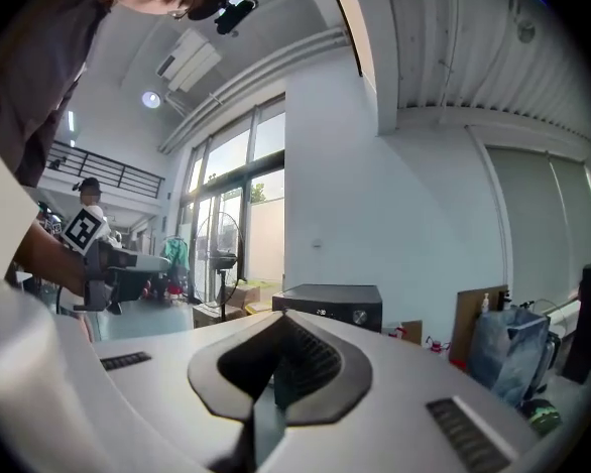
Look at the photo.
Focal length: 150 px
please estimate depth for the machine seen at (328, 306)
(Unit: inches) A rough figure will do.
approx. 28 in
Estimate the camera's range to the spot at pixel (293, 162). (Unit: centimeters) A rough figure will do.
approx. 188 cm
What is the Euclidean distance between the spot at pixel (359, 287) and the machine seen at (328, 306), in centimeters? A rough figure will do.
approx. 47 cm
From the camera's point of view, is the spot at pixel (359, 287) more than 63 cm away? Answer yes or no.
yes
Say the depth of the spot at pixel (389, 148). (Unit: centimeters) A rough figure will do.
approx. 140 cm
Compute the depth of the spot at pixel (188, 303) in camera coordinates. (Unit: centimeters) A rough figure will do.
approx. 266 cm
